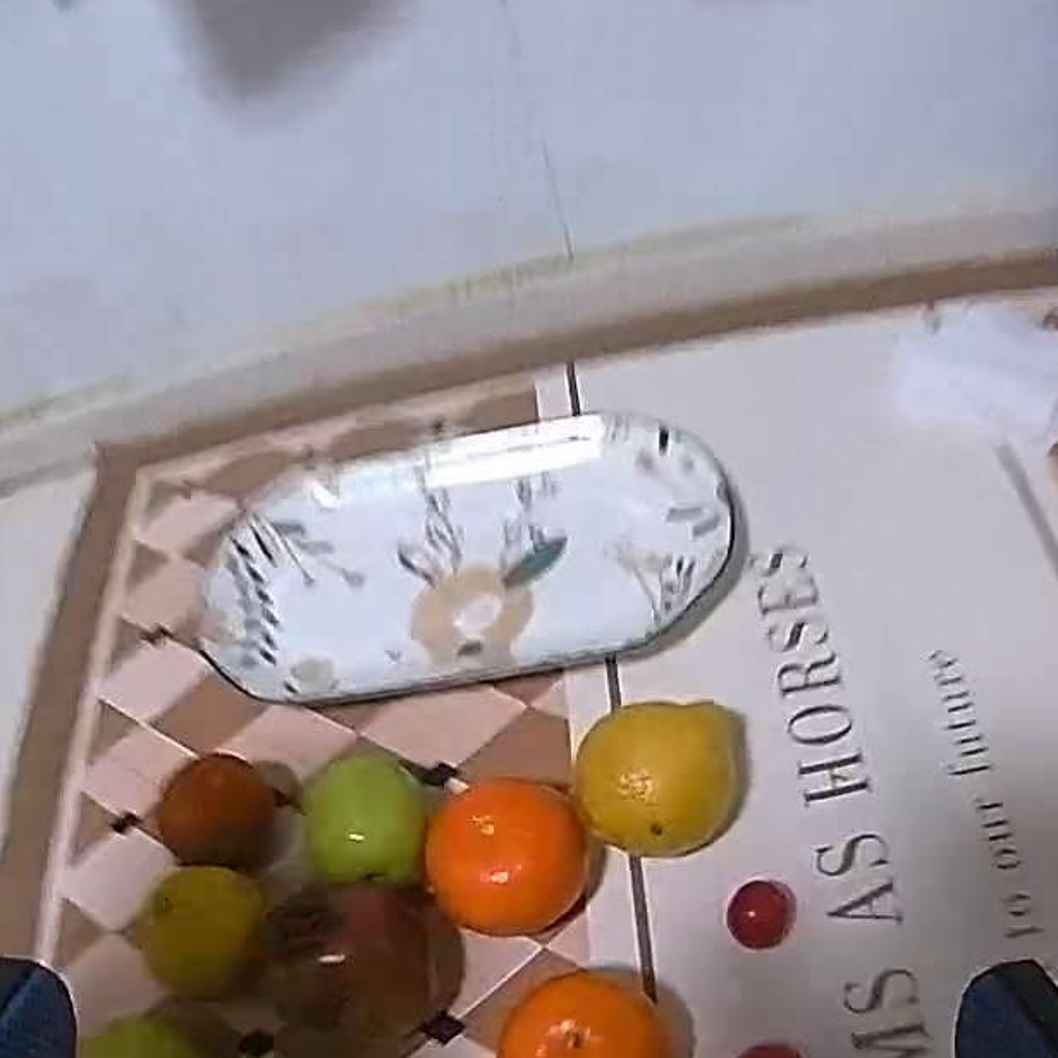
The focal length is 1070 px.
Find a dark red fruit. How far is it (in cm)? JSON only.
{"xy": [365, 955], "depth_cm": 38.1}
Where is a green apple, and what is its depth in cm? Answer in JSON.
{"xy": [365, 814], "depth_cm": 43.1}
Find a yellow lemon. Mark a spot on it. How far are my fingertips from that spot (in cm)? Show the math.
Where the fingertips would meet: at (523, 956), depth ~ 12.9 cm
Yellow lemon: at (654, 775), depth ~ 40.5 cm
Forward = object depth - fingertip depth = 40.5 - 12.9 = 27.6 cm
Right of the fingertips ~ 5.3 cm
Down from the fingertips ~ 0.6 cm
Distance = sqrt(forward**2 + right**2 + down**2) = sqrt(27.6**2 + 5.3**2 + 0.6**2) = 28.1 cm
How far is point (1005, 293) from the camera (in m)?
0.599
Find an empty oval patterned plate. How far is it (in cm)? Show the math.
Position in the image: (473, 577)
Opposite edges: (197, 606), (738, 515)
Size in the image = sqrt((738 - 197)**2 + (606 - 515)**2) = 549 px
Actual size ~ 28.7 cm
Depth = focal length * actual size / size in the image = 1070 * 28.7 / 549 = 55.9 cm
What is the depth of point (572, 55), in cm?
52.0
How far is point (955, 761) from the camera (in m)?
0.430
